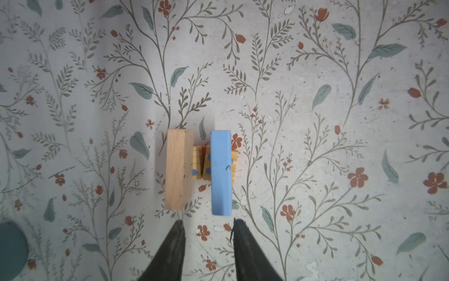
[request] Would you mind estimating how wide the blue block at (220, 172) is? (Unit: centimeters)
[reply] The blue block at (220, 172): about 1.6cm.
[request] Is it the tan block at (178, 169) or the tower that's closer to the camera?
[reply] Pretty sure it's the tan block.
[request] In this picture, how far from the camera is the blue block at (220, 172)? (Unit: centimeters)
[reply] About 11.7cm from the camera.
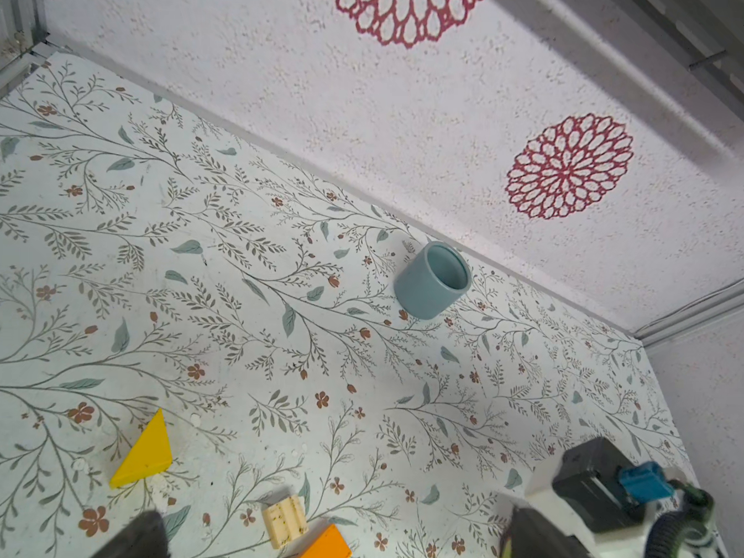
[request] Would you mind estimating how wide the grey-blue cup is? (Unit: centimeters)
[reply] The grey-blue cup: about 7.2cm.
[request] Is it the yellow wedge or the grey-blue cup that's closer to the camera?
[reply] Pretty sure it's the yellow wedge.
